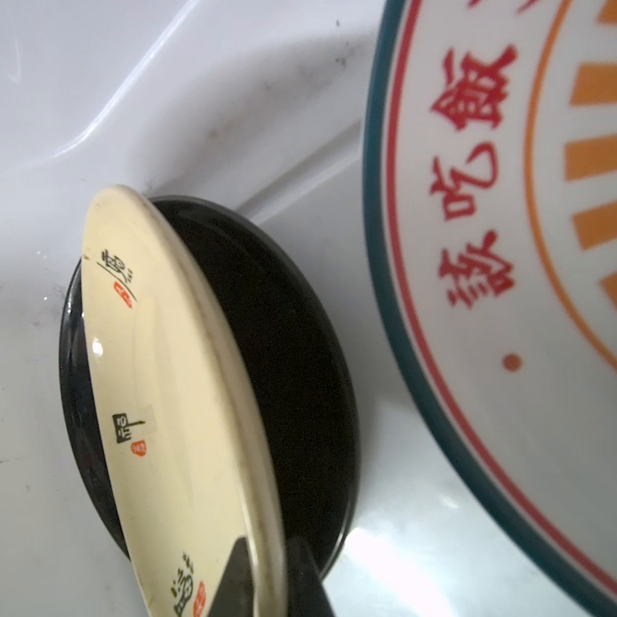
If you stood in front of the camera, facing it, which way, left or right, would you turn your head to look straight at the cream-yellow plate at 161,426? Right.
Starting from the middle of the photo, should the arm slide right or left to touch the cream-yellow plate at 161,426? Left.
